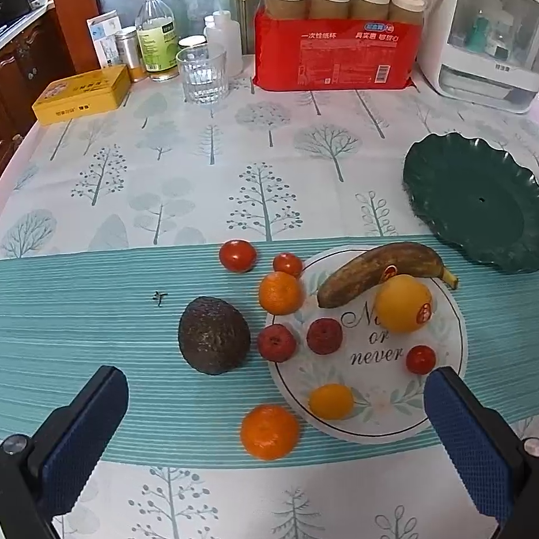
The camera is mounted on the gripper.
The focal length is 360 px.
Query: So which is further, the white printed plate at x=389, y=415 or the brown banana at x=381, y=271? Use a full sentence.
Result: For the white printed plate at x=389, y=415 versus the brown banana at x=381, y=271, the deeper object is the brown banana.
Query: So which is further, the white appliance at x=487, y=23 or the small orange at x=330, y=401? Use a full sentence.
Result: For the white appliance at x=487, y=23 versus the small orange at x=330, y=401, the deeper object is the white appliance.
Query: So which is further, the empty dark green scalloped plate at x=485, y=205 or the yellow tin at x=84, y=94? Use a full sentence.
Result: For the empty dark green scalloped plate at x=485, y=205 versus the yellow tin at x=84, y=94, the deeper object is the yellow tin.
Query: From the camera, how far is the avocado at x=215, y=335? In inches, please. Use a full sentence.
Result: The distance between the lens and the avocado at x=215, y=335 is 10.6 inches.
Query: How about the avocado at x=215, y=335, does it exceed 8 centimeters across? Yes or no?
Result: no
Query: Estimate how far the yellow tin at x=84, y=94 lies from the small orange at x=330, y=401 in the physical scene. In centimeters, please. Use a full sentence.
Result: In the real scene, the small orange at x=330, y=401 and the yellow tin at x=84, y=94 are separated by 61.7 centimeters, point to point.
